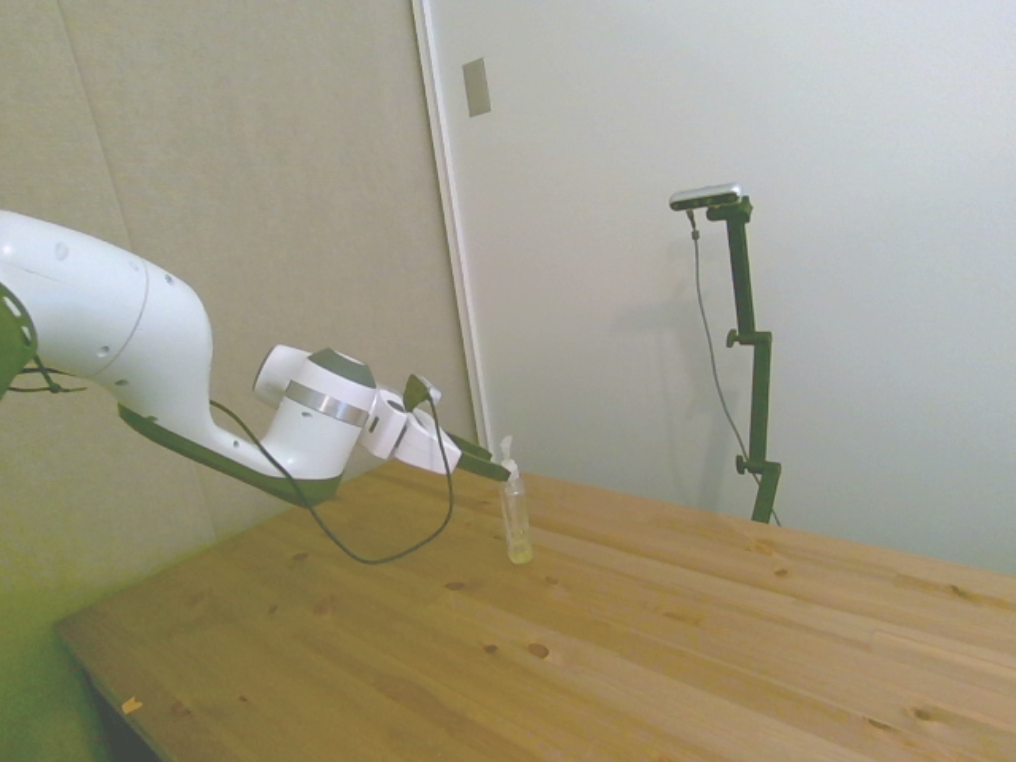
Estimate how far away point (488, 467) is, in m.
0.86
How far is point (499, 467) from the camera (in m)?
0.86
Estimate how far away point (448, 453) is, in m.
0.78
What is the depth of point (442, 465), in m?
0.78
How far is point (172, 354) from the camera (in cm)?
52.1
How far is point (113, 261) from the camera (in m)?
0.48
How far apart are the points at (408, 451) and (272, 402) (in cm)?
17.8
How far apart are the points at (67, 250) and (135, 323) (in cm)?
6.8
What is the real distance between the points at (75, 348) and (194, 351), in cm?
8.8
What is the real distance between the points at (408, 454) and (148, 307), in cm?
35.0
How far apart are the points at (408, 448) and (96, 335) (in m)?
0.37
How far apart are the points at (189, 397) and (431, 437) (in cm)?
29.2
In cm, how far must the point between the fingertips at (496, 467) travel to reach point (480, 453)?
3.9
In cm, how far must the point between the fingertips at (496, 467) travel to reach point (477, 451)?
4.2
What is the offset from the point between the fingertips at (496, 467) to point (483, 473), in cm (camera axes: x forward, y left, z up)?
-5.7, 1.6, -0.1
